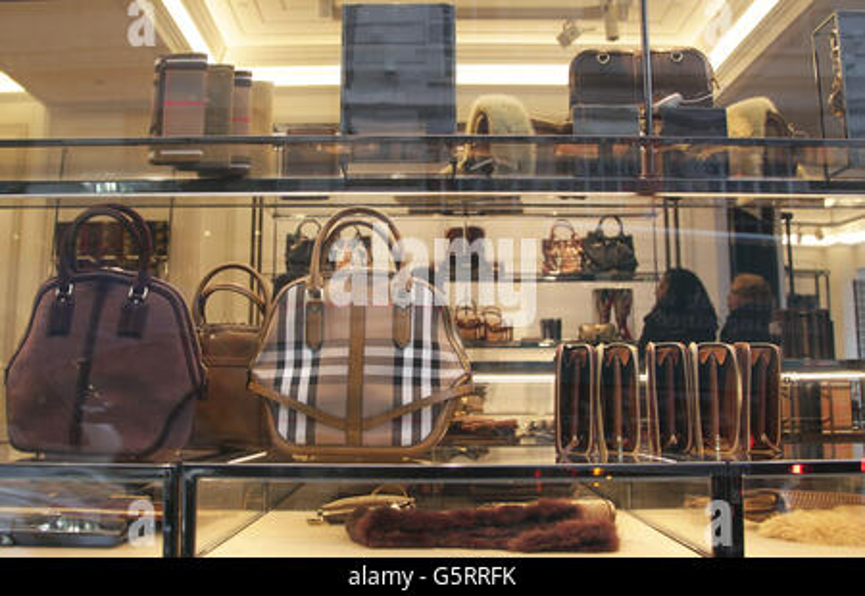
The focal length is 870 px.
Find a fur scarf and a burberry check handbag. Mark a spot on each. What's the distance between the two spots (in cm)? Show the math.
Fur scarf: pixel (487, 527), depth ≈ 132.3 cm
Burberry check handbag: pixel (358, 360), depth ≈ 133.1 cm
Gap in the image plane ≈ 32.1 cm
Depth gap = 133.1 - 132.3 = 0.8 cm
Total distance = √(gap in the image plane² + depth gap²) = √(32.1² + 0.8²) = 32.1 cm
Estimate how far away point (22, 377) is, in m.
1.32
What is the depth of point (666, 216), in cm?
155.7
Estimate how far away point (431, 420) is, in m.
1.32
